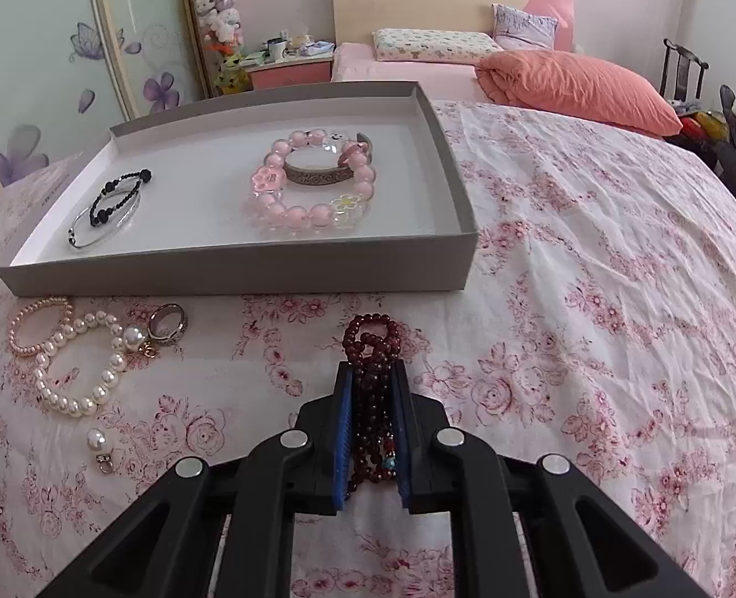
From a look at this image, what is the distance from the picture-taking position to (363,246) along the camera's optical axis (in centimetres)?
12.9

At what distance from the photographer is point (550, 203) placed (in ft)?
0.646

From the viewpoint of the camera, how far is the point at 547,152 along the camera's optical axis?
0.242m

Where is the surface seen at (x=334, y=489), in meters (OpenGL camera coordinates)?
(-0.007, -0.040, -0.064)

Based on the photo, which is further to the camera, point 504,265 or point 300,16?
point 300,16

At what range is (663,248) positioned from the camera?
17.2cm

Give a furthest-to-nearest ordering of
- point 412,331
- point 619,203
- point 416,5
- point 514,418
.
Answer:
point 416,5, point 619,203, point 412,331, point 514,418

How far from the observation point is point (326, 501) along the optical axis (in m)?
0.062

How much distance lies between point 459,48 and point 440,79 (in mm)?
373

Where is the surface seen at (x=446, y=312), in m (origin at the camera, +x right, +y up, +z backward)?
(0.035, -0.006, -0.148)

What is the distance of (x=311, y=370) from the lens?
0.134 m

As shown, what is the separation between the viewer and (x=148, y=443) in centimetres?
11.2

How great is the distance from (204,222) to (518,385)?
0.632ft

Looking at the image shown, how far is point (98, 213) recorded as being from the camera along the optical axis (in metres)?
0.197

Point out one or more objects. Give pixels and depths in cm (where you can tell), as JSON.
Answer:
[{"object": "silver bangle", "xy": [103, 229]}, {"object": "small pearl earring", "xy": [98, 443], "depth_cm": 10.3}, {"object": "pink bead bracelet", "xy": [312, 184]}, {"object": "ring", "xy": [168, 322]}, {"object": "grey tray", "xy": [239, 273], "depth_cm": 14.1}, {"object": "black bead bracelet", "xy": [119, 193]}]

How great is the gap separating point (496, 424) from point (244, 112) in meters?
0.310

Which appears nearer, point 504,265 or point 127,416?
point 127,416

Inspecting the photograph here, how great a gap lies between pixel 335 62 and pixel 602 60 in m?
1.232
